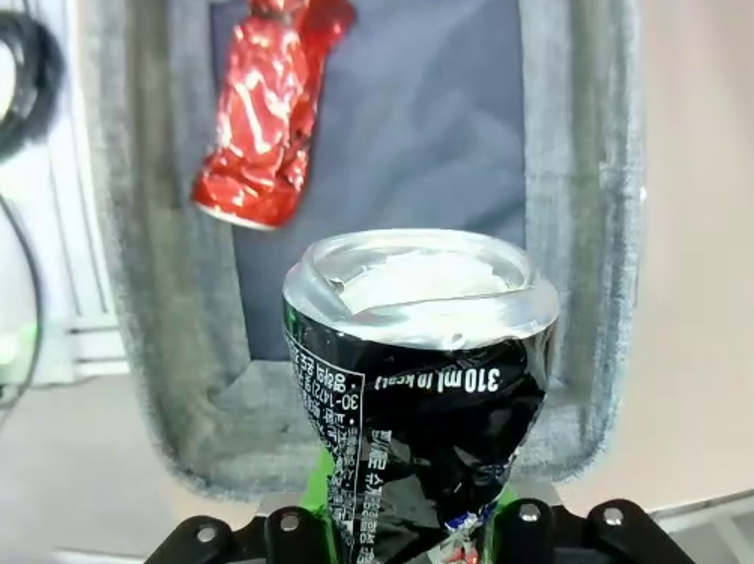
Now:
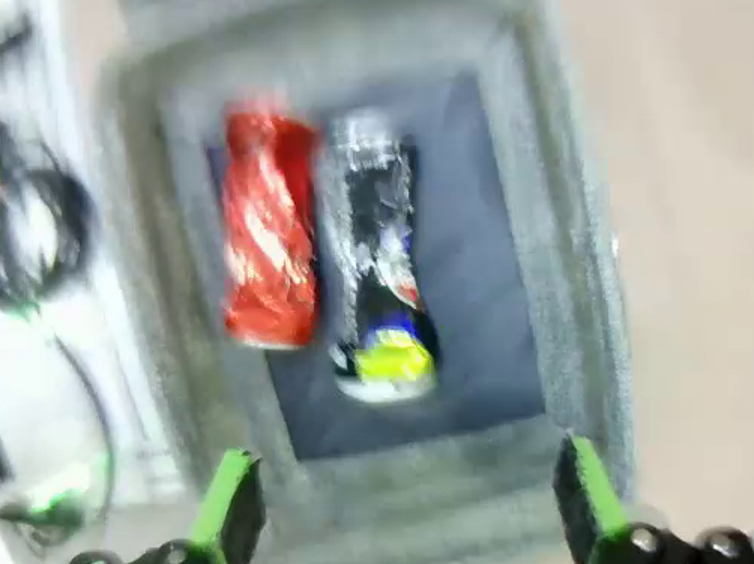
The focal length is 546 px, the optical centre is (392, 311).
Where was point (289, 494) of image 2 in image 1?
[237, 394]
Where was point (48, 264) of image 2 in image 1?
[0, 114]
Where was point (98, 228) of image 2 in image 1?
[60, 80]
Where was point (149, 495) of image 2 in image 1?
[73, 374]
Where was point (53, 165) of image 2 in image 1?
[23, 6]
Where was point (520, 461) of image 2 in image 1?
hidden
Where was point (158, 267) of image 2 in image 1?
[136, 123]
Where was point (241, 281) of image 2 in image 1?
[222, 150]
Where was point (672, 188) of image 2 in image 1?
[688, 147]
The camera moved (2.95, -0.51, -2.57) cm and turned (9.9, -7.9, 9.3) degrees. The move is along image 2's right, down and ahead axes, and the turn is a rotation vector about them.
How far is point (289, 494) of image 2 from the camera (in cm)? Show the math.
Same point in image 1: (237, 394)
Lens distortion: too large to triangulate
Depth by eye: about 32.8 cm
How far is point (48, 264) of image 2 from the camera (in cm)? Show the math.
Same point in image 1: (0, 114)
Lens distortion: too large to triangulate
Depth by eye: about 46.0 cm
